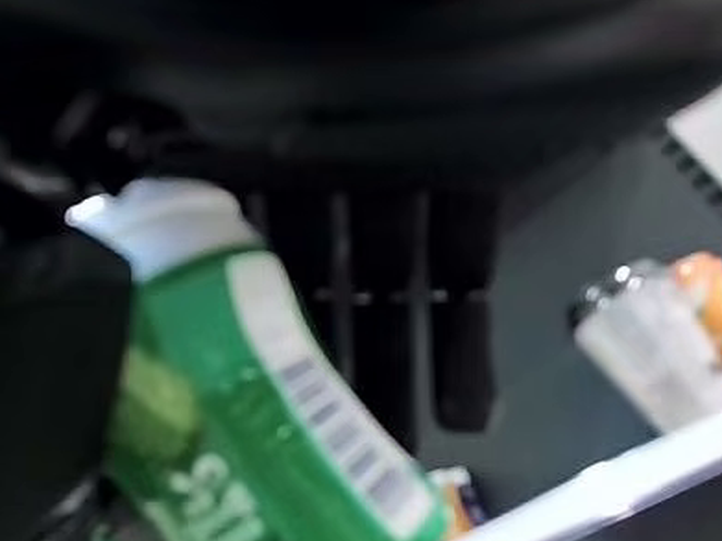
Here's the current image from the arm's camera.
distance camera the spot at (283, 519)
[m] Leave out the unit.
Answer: 0.066
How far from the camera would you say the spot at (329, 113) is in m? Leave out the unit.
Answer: 0.063
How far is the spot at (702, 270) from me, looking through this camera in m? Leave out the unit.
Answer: 0.395
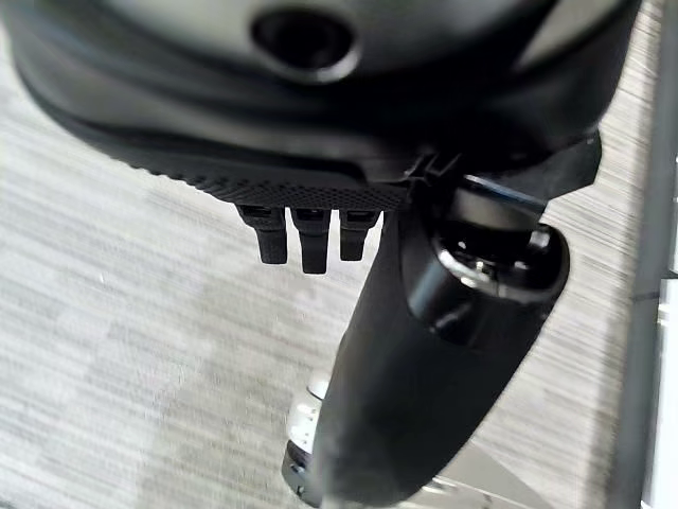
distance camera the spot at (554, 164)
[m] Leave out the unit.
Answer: 0.062
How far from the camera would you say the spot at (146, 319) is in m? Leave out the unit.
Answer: 0.548
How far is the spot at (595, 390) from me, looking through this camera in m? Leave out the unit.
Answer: 0.596
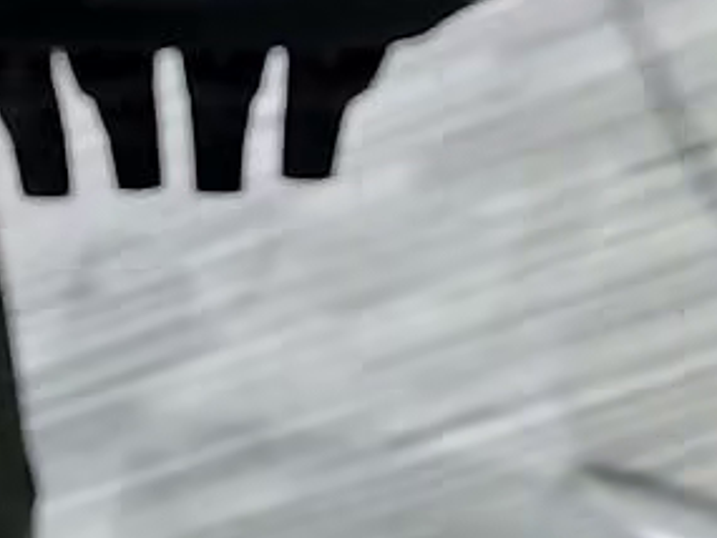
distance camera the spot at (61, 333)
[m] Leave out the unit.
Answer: 0.600
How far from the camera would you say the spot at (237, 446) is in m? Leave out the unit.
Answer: 0.592
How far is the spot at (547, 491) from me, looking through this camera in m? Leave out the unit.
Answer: 0.590
